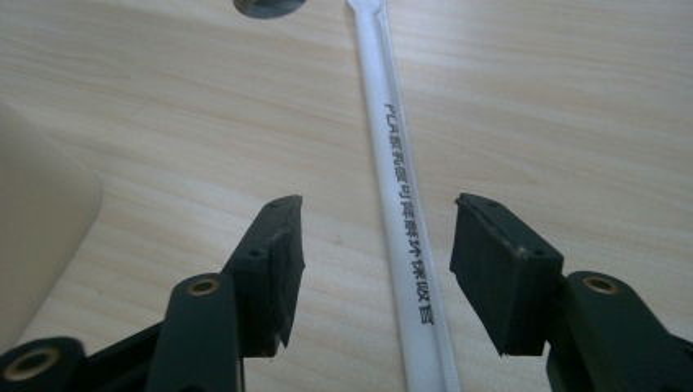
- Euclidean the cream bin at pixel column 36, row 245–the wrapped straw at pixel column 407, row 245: 15 cm
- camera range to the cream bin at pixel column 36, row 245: 14 cm
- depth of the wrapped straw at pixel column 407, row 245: 14 cm
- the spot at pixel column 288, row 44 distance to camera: 20 cm
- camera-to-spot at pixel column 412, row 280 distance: 13 cm
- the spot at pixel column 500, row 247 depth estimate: 8 cm
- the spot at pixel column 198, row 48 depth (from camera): 21 cm
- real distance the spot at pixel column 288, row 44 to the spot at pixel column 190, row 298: 18 cm
